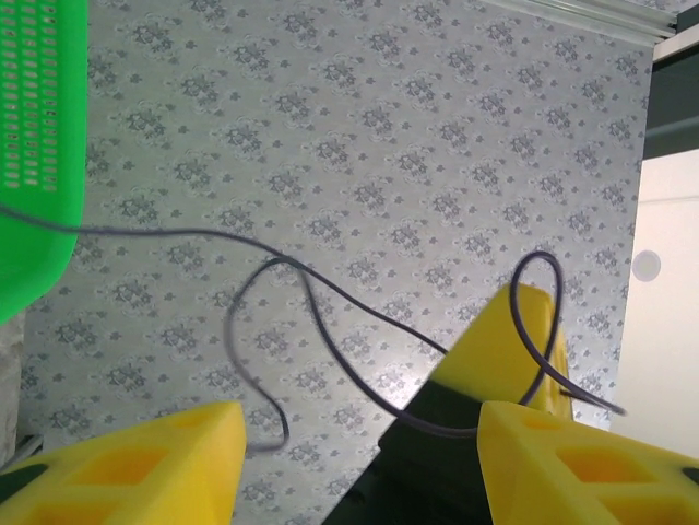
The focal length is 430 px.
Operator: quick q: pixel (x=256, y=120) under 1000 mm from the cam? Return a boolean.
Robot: True
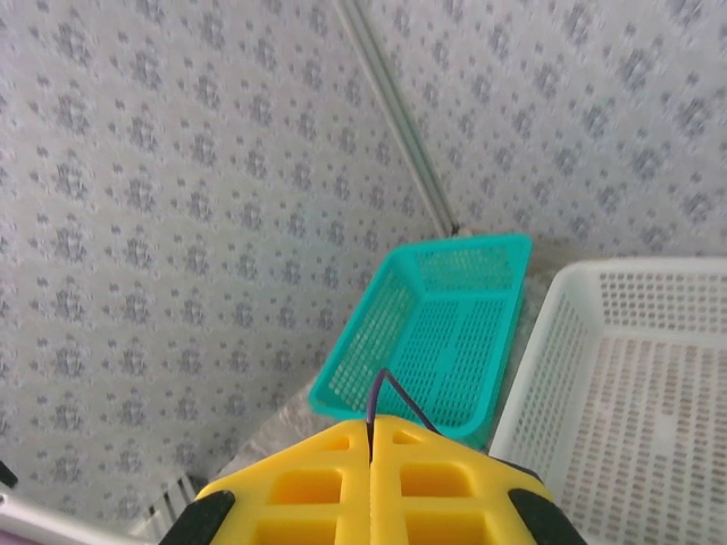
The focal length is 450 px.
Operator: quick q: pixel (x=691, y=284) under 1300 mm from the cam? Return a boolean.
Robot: True
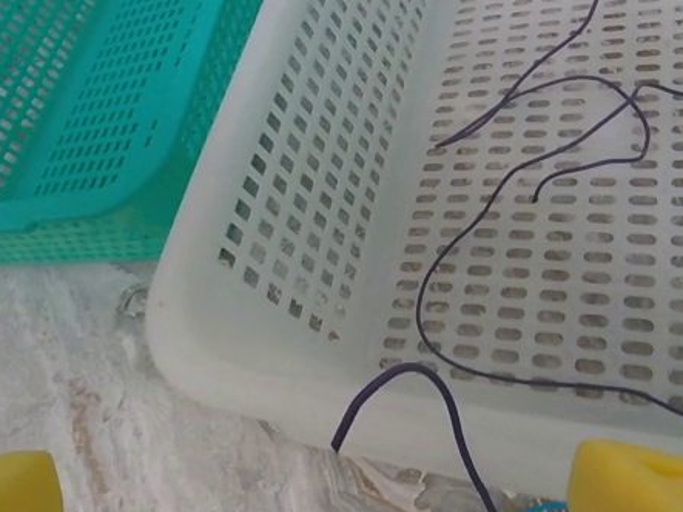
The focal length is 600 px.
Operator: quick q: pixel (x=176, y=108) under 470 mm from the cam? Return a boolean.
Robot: True
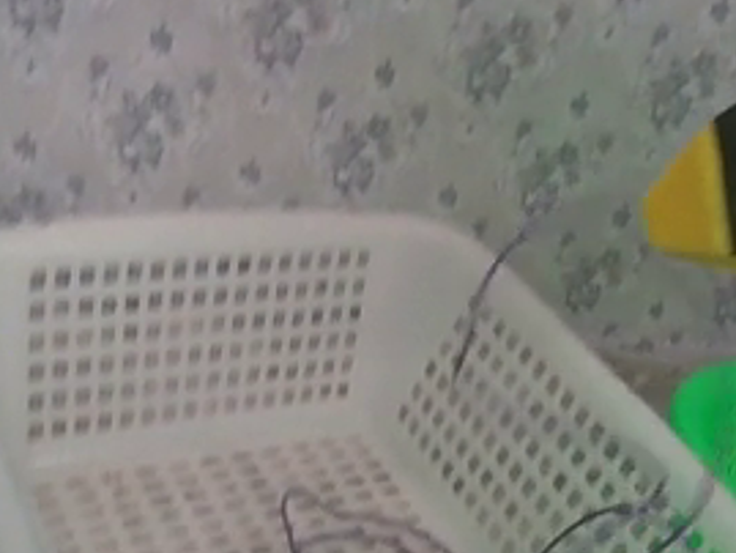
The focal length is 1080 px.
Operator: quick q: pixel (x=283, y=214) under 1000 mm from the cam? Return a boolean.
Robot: True
